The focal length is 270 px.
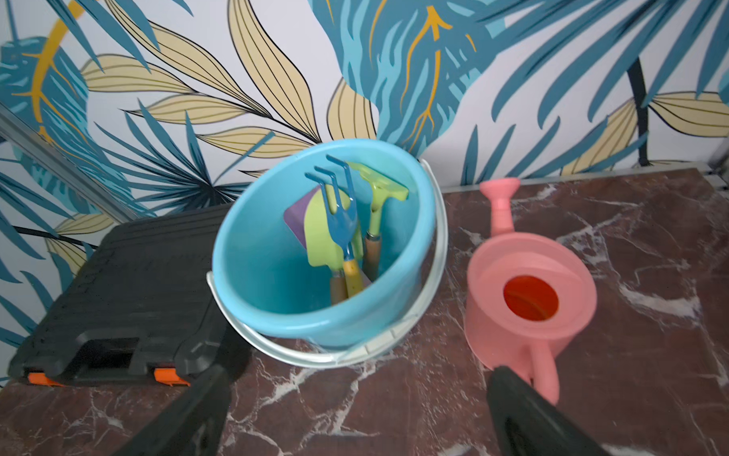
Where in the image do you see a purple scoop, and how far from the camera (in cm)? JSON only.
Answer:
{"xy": [298, 216], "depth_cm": 34.7}

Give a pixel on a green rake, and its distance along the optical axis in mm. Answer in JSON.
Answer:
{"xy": [378, 192], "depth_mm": 316}

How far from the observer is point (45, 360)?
365 millimetres

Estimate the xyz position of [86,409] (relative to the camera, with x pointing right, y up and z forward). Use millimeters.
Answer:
(-419, -254, 394)

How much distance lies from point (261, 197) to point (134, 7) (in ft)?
1.039

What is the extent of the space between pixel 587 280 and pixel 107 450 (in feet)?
1.939

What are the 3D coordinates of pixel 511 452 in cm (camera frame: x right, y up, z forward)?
(4.5, -6.4, 8.4)

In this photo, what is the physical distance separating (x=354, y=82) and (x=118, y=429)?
0.567 metres

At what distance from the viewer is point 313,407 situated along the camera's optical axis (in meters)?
0.326

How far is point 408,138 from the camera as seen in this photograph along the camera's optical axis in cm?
45.5

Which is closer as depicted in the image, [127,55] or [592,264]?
[592,264]

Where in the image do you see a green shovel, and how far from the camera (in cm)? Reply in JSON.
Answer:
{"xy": [318, 234], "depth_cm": 34.2}

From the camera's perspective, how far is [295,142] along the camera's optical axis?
1.587 feet

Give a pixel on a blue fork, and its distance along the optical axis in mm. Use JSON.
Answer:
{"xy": [340, 222], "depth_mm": 320}

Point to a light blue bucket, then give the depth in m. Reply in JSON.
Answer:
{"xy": [262, 256], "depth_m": 0.308}

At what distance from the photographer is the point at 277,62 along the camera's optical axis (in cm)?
39.0

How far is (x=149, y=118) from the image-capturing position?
0.481 metres

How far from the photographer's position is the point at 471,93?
39.3 centimetres

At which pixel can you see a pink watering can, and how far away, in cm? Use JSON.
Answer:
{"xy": [490, 322], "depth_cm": 23.3}

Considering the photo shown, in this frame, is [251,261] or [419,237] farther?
[251,261]

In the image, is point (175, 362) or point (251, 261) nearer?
point (251, 261)

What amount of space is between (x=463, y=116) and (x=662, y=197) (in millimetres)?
287

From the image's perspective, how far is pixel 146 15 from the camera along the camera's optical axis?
0.363 metres
